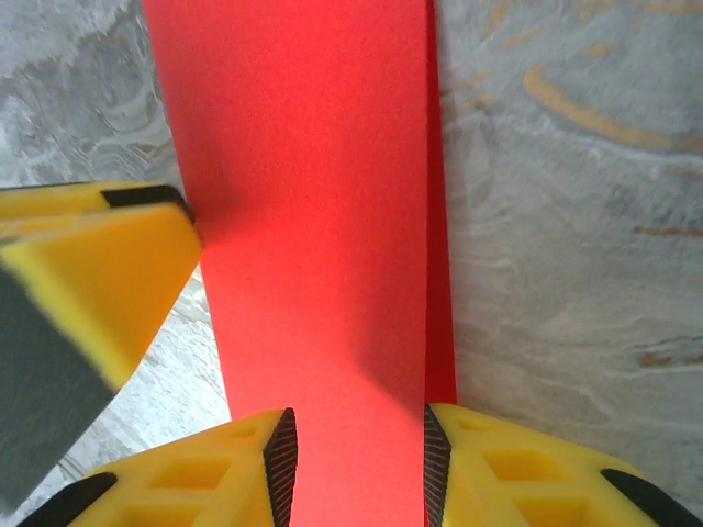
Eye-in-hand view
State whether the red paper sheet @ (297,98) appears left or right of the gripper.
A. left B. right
A

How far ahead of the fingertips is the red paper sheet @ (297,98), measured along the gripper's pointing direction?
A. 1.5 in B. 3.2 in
A

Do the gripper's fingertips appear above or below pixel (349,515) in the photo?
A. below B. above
B

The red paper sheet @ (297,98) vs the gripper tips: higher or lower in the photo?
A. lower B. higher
B

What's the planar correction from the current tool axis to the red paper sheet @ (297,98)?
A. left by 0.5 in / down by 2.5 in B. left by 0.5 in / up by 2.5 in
B

